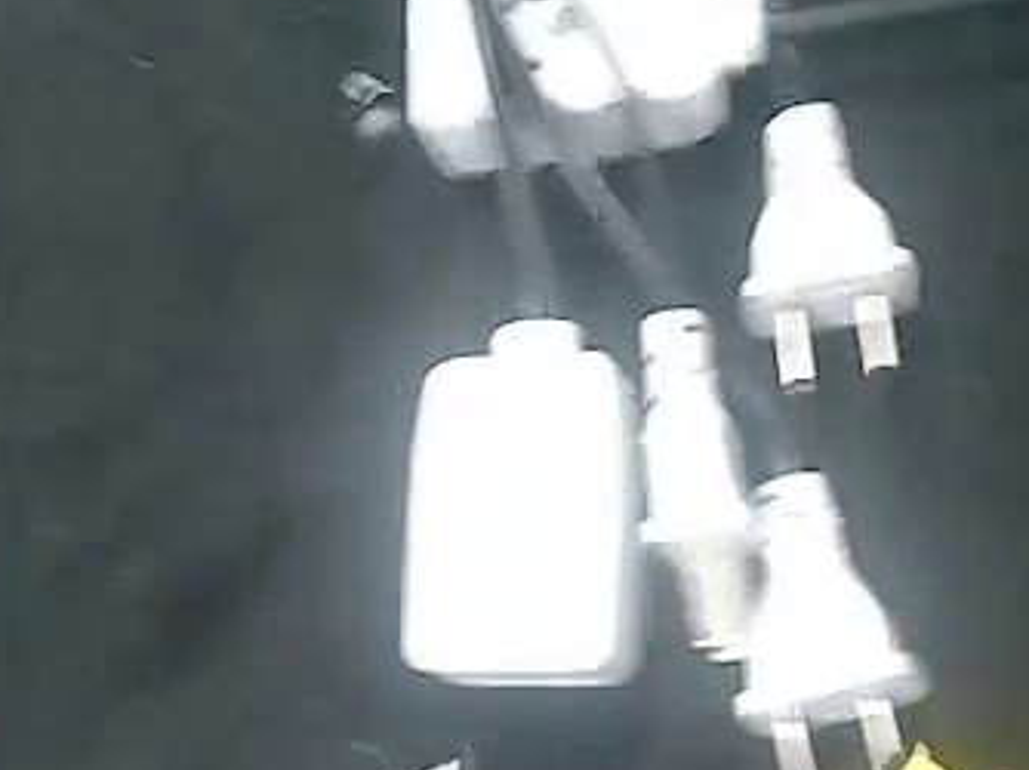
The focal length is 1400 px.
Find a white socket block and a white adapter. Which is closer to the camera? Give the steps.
White socket block: pixel (522, 512), depth ≈ 20.0 cm
White adapter: pixel (586, 35), depth ≈ 22.1 cm
Depths: 20.0 < 22.1
Closer to the camera: white socket block
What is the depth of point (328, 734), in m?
0.219
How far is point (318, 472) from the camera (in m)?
0.232
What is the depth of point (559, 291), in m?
0.230
